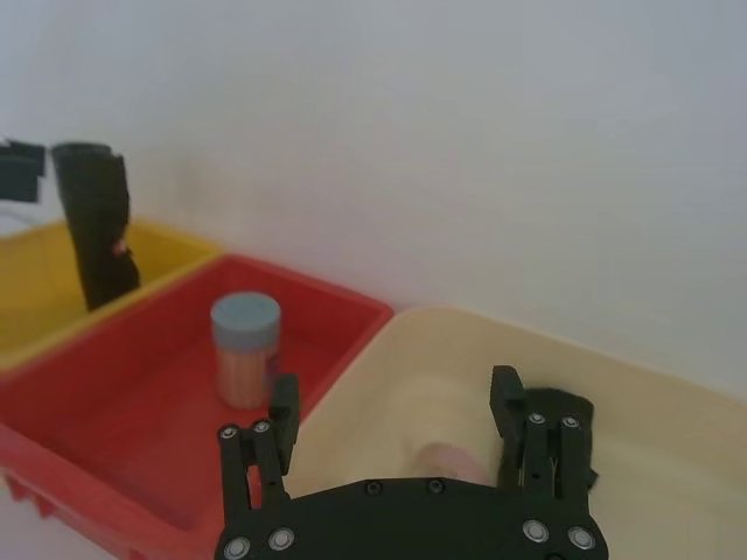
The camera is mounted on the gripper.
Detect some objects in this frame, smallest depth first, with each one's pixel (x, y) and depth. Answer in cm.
- black object: [538, 508]; 9.1 cm
- black object: [22, 165]; 19.2 cm
- clear jar with gray lid: [246, 324]; 32.6 cm
- red plastic bin: [111, 434]; 32.6 cm
- pink object: [243, 380]; 34.3 cm
- pink object: [434, 460]; 34.5 cm
- beige plastic bin: [670, 454]; 35.5 cm
- black object: [92, 188]; 36.2 cm
- yellow plastic bin: [42, 302]; 44.8 cm

